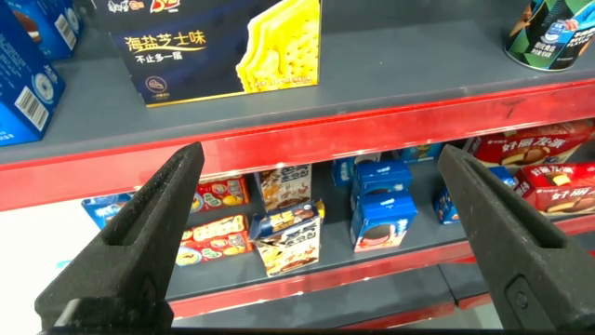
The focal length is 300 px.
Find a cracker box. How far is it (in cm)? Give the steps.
Pixel: (223, 51)
Edges: (120, 53), (319, 53)
Size in the image = 319 - 120 = 199 px
Physical size ~ 16.0 cm
Depth = focal length * physical size / size in the image = 300 * 16.0 / 199 = 24.1 cm
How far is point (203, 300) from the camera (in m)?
0.557
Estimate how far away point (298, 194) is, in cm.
62.7
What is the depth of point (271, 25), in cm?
24.0
